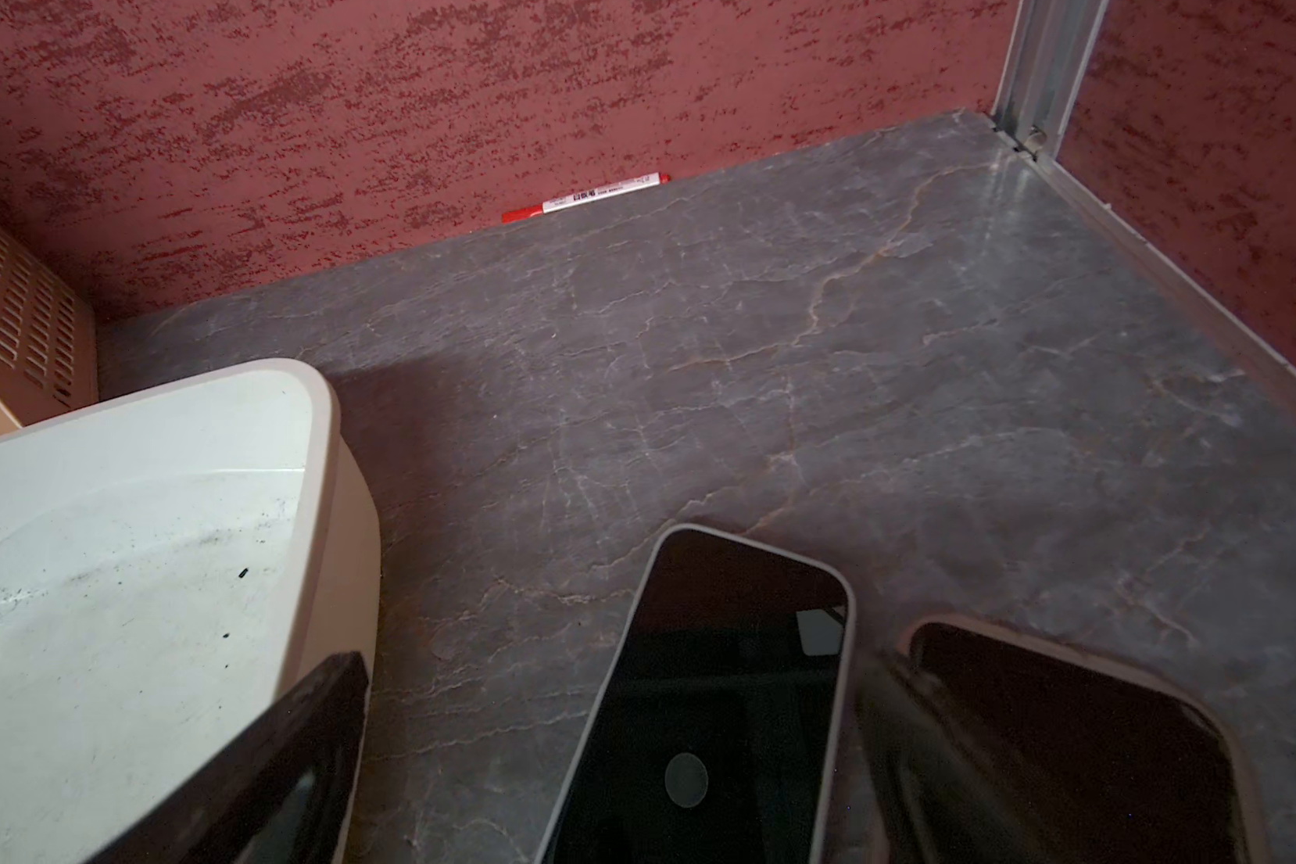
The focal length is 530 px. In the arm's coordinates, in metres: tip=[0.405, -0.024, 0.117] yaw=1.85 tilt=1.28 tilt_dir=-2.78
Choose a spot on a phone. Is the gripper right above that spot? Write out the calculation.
Phone: at (703, 764)
Going straight down, the gripper lands at: (691, 806)
Error right in the image ≈ 0.005 m
Error up in the image ≈ 0.010 m
Image right, in the arm's axes = (cos(yaw), sin(yaw)) = (cos(1.85), sin(1.85)) = (-0.276, 0.961)
Image up, in the arm's axes = (-sin(yaw), cos(yaw)) = (-0.961, -0.276)
Move = error right × image right + error up × image up = 0.005 × (-0.276, 0.961) + 0.010 × (-0.961, -0.276) = (-0.011, 0.002) m
Goal = tip + move = (0.405, -0.024) + (-0.011, 0.002) = (0.394, -0.022) m
Distance to move = √((-0.011)² + 0.002²) = 0.011 m
Lined up (within 0.02 m)? 0.011 < 0.02, so yes
